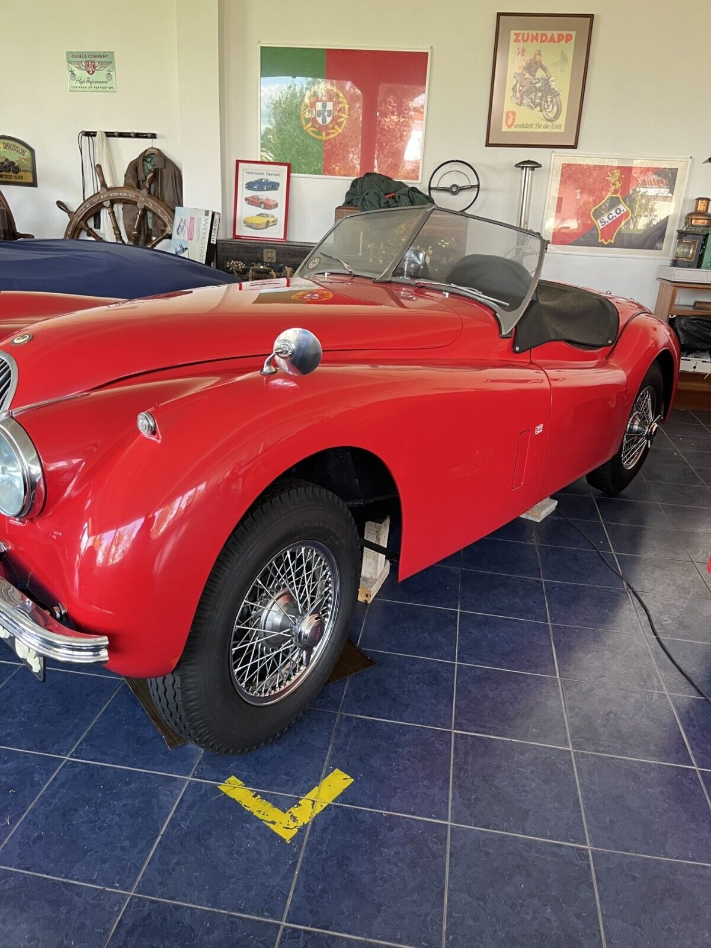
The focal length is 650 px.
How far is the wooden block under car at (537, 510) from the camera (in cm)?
312.7
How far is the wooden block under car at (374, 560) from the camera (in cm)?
235.7
